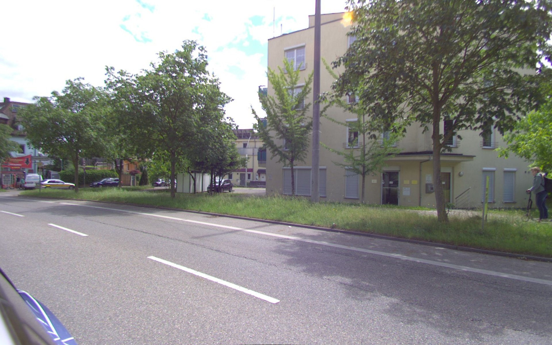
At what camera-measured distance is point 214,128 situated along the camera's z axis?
14.6 m

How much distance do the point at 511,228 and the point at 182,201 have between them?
13.2 m

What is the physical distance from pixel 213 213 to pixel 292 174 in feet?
34.1

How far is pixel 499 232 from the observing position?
21.8ft

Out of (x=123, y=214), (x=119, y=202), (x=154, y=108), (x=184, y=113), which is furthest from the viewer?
(x=119, y=202)

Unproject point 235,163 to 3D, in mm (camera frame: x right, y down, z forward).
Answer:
(-2945, -653, 23584)

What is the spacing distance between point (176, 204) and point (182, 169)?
11.4 metres

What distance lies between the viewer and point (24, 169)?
4145 centimetres

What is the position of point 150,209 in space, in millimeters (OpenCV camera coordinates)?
(-5990, 1809, 14135)

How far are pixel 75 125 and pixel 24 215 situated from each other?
11.9 meters

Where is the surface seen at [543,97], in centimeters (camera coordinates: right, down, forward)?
(591, -156, 623)

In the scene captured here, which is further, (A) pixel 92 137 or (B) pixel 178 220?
(A) pixel 92 137

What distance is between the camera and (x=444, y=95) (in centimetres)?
823

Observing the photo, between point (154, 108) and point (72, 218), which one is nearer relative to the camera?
point (72, 218)

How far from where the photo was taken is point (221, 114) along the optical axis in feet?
49.2

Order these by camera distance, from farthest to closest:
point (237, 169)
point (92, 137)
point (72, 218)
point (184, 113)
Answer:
point (237, 169)
point (92, 137)
point (184, 113)
point (72, 218)

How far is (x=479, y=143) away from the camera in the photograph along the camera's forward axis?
688 inches

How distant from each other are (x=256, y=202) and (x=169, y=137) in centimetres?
733

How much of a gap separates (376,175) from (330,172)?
3.09 metres

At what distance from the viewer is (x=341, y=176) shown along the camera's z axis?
19301 millimetres

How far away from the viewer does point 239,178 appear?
175 ft

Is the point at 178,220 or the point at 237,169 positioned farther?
the point at 237,169

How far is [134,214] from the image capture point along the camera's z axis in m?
11.8
